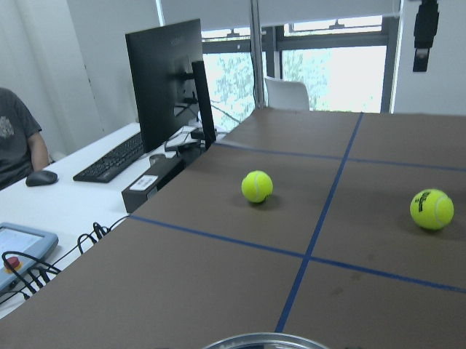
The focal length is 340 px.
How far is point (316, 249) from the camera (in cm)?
59.2
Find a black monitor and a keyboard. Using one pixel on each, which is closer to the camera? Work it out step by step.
Black monitor: at (164, 54), depth: about 99.9 cm
Keyboard: at (112, 163), depth: about 121.9 cm
Depths: 99.9 < 121.9
Answer: black monitor
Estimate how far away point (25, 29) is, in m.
2.04
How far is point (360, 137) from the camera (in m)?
1.00
